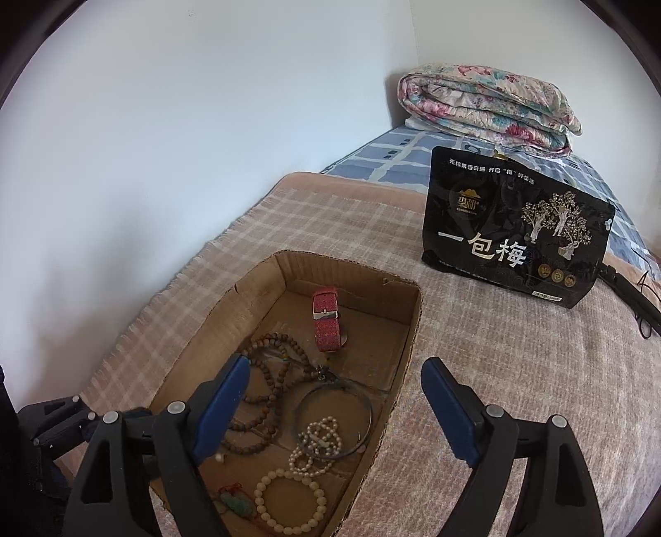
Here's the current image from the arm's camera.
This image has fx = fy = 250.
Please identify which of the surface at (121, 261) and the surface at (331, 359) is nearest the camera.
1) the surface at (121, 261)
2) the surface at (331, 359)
2) the surface at (331, 359)
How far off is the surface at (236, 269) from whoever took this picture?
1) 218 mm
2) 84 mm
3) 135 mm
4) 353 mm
4) 353 mm
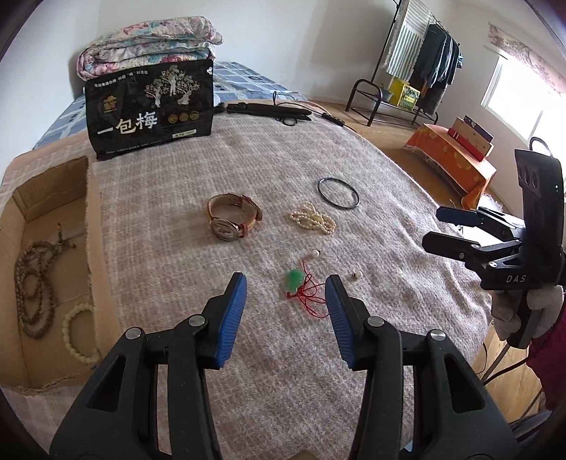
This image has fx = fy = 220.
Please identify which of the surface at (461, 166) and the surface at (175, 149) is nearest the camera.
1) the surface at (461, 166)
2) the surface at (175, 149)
2) the surface at (175, 149)
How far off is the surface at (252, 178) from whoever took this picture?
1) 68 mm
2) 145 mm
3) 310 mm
3) 310 mm
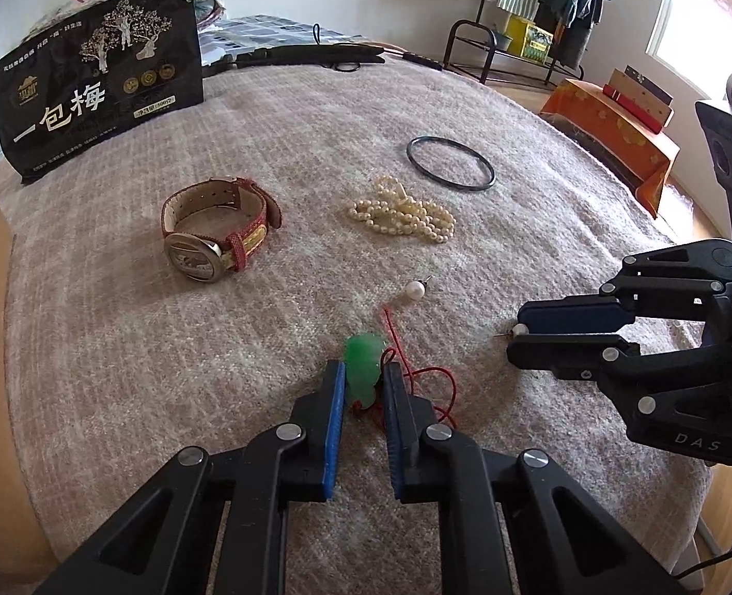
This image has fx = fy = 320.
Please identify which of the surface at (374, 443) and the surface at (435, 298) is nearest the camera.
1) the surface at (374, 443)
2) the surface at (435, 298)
1) the surface at (374, 443)
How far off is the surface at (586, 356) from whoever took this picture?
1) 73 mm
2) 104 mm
2) 104 mm
